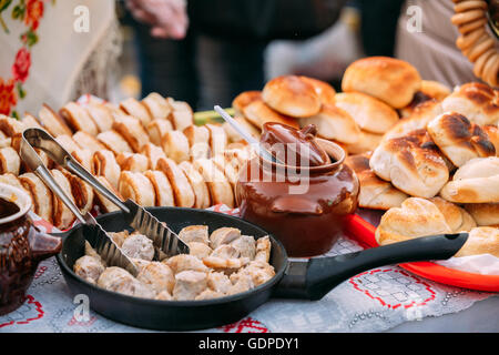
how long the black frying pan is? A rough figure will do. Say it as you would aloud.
sixteen inches
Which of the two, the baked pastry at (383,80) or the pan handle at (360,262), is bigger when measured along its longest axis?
the pan handle
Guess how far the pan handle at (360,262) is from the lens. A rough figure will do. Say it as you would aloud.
thirty-four inches
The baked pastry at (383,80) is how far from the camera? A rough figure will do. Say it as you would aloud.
fifty-two inches
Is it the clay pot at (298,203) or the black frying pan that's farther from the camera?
the clay pot
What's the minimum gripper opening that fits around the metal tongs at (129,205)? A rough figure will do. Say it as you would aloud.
two inches
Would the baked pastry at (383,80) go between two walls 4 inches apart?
yes
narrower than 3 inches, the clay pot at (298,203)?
no
